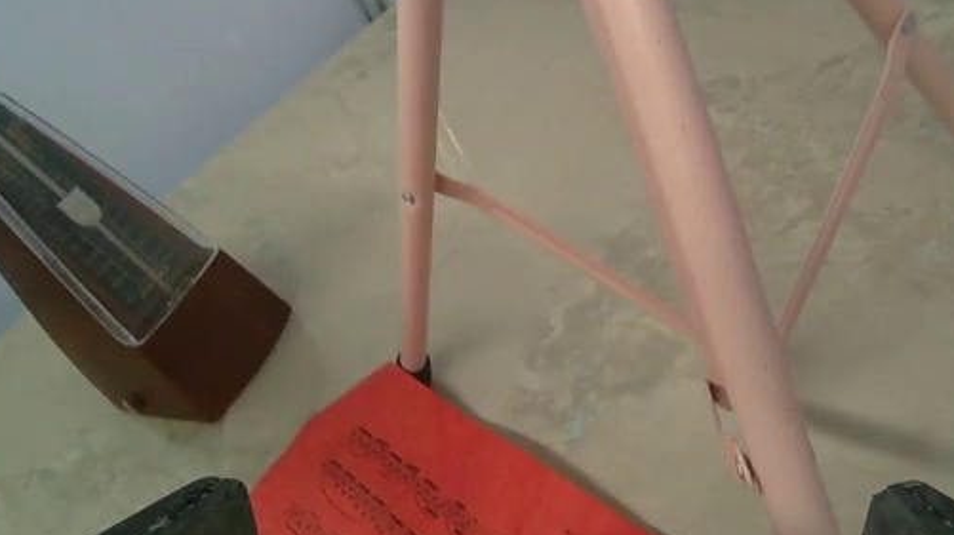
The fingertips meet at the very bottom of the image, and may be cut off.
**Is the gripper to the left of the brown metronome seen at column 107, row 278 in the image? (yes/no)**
No.

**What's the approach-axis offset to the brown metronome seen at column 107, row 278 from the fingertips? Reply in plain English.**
I'd say 28.2cm.

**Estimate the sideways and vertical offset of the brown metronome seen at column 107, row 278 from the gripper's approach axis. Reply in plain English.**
Go 24.7cm left and 11.1cm down.

